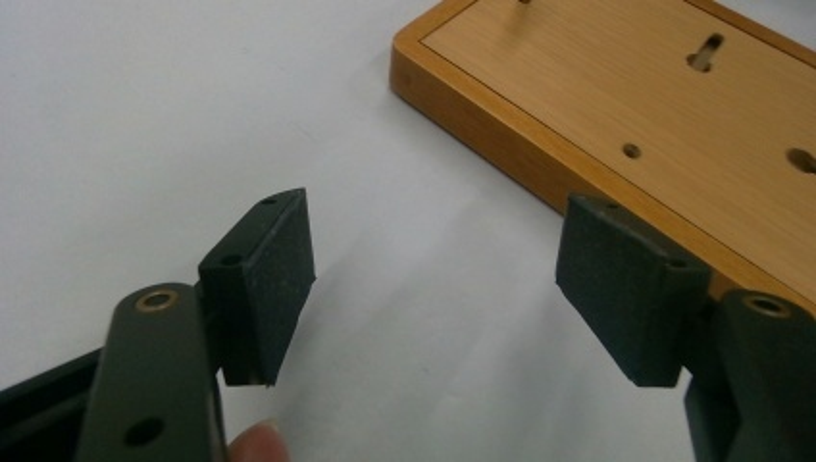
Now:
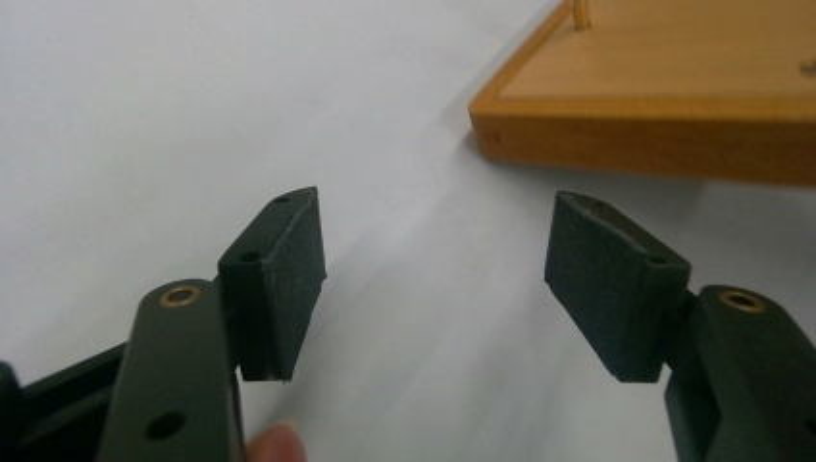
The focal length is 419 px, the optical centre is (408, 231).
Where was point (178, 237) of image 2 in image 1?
[105, 166]
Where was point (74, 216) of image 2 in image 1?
[9, 149]
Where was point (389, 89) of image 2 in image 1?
[320, 37]
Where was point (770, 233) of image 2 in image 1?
hidden
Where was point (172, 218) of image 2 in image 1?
[101, 150]
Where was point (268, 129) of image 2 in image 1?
[199, 74]
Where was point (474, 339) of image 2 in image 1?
[382, 251]
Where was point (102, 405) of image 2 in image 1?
on the gripper
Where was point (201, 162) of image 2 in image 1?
[133, 103]
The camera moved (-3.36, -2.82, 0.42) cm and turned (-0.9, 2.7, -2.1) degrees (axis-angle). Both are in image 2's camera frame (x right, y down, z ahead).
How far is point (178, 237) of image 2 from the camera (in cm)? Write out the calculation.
Same point in image 1: (105, 166)
Lens distortion: small
Without the rotation = (105, 166) rotated by (0.9, -2.7, 2.1) degrees = (76, 145)
Disparity in x = 76 − 178 = -102 px
Pixels from centre = 76 − 408 = -332 px
Depth = (focal length × move right − pixels from centre × move ahead) ÷ disparity = (419 × (-3.36) − (-332) × 0.42) ÷ (-102) = (-1407.84 − (-139.44)) ÷ (-102) = -1268.4 ÷ (-102) = 12.4 cm
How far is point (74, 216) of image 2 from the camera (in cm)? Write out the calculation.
Same point in image 1: (9, 149)
Lens distortion: small
Without the rotation = (9, 149) rotated by (0.9, -2.7, 2.1) degrees = (-28, 122)
Disparity in x = -28 − 74 = -102 px
Pixels from centre = -28 − 408 = -436 px
Depth = (focal length × move right − pixels from centre × move ahead) ÷ disparity = (419 × (-3.36) − (-436) × 0.42) ÷ (-102) = (-1407.84 − (-183.12)) ÷ (-102) = -1224.72 ÷ (-102) = 12.0 cm
